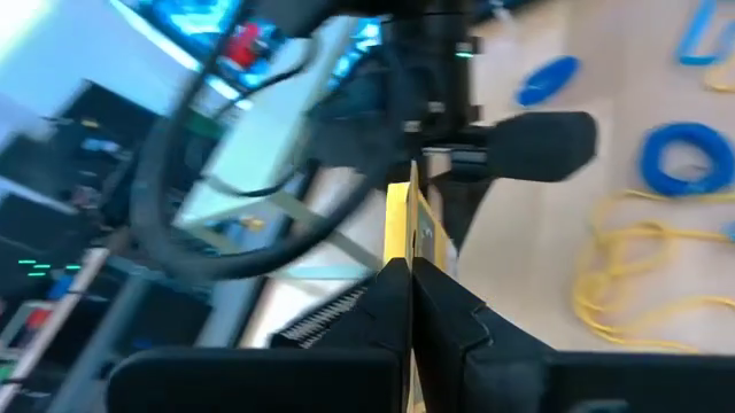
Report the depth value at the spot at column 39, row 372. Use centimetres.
221.1 centimetres
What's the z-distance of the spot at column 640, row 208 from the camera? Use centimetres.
24.3 centimetres
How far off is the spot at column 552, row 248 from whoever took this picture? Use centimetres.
27.1 centimetres
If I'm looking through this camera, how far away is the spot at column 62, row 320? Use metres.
2.355 metres
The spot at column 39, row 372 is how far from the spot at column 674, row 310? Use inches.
121.5 inches
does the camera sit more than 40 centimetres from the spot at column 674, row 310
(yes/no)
No
